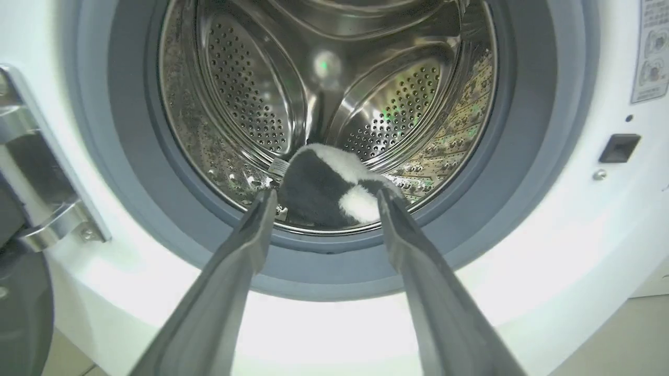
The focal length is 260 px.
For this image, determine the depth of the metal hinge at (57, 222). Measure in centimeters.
18.3 cm
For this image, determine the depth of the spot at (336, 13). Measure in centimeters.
43.4 cm
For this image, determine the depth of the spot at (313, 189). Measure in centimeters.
39.4 cm
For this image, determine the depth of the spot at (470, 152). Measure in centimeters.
24.4 cm
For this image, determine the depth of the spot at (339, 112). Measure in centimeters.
54.7 cm
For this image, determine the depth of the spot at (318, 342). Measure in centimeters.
29.4 cm
